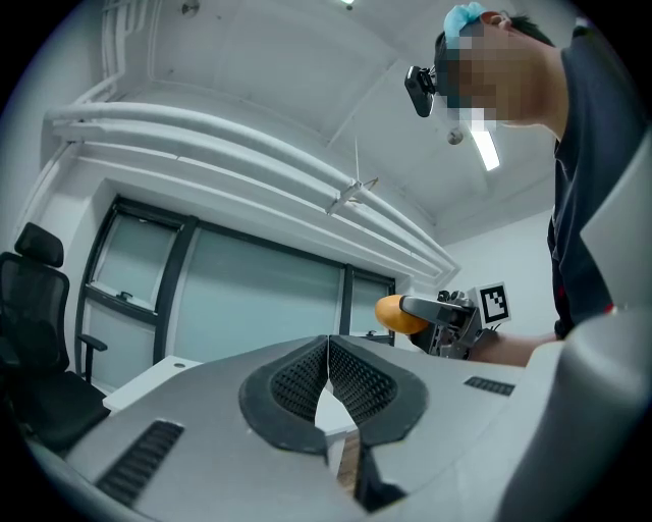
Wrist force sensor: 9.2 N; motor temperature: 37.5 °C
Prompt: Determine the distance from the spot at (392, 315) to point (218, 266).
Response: About 4.8ft

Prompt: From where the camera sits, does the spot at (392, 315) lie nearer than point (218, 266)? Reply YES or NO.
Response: YES

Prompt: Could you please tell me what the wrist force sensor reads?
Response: It reads 9.2 N.

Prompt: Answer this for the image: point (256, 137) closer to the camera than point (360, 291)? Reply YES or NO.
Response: YES

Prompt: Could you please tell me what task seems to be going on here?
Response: A person wearing a head-mounted device seems to be using a hand-held gripper to handle a rounded orange object.

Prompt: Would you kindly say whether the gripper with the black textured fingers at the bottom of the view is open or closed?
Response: The gripper looks closed, with its fingers meeting at the tips.

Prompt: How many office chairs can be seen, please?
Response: There is one office chair in view.

